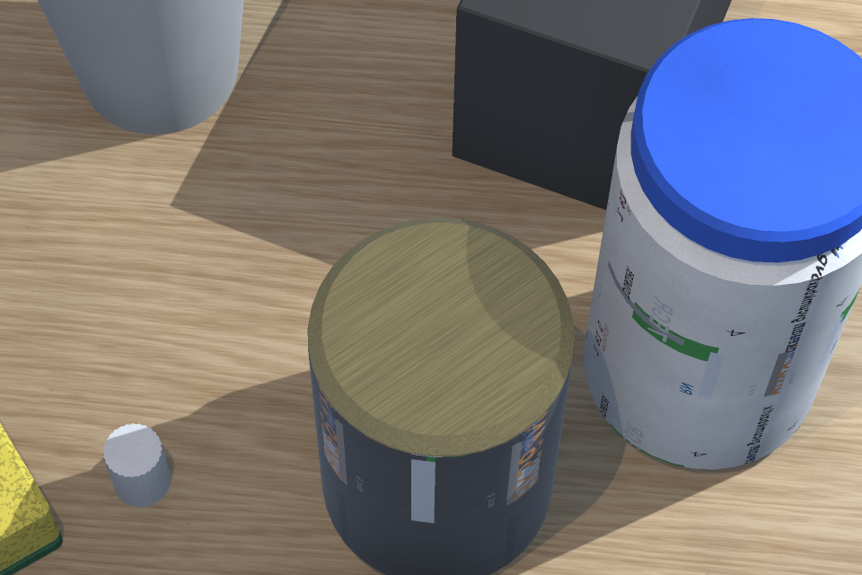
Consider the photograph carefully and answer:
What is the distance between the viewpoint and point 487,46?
643 millimetres

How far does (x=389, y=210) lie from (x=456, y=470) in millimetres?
170

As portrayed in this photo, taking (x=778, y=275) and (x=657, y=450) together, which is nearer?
(x=778, y=275)

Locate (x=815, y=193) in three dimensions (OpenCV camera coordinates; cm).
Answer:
(10.1, -2.5, 52.8)

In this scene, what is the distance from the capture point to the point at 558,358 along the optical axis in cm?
54.9

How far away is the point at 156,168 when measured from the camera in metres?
0.706

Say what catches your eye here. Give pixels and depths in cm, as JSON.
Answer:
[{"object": "can", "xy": [439, 395], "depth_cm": 54.3}, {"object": "cap", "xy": [136, 465], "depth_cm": 62.5}]

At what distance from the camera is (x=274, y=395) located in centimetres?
66.4

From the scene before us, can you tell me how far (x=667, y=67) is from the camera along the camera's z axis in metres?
0.546

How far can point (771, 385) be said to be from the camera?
59.6 centimetres

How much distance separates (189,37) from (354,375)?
16.3 centimetres

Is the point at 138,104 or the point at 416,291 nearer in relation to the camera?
the point at 416,291

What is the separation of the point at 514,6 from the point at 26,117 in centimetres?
19.2

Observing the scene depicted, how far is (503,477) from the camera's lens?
0.563 m

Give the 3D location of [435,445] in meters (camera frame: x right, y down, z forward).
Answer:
(0.001, 0.042, 0.538)

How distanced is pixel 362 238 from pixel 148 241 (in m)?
0.074

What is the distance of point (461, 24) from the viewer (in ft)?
2.094

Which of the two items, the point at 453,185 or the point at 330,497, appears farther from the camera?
the point at 453,185
